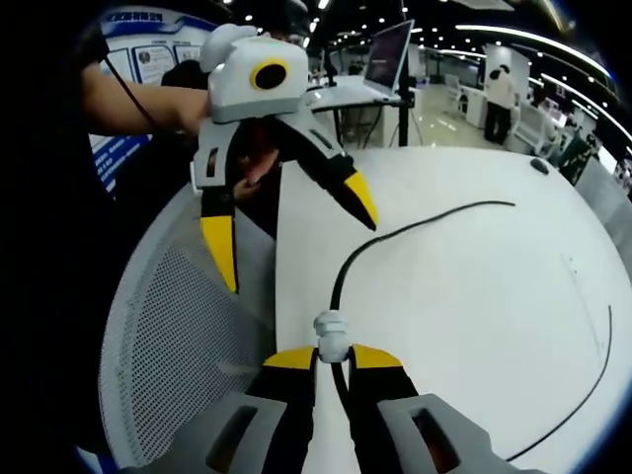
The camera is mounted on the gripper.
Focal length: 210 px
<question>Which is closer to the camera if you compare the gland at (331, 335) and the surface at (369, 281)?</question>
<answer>the gland at (331, 335)</answer>
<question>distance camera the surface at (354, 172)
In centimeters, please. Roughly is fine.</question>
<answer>17 cm</answer>
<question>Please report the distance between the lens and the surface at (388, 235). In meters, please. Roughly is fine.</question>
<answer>0.31 m</answer>
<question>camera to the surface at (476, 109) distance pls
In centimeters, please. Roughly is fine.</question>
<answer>239 cm</answer>
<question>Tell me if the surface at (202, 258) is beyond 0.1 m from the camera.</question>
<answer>yes</answer>
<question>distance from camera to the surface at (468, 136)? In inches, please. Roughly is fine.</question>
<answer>96 in</answer>
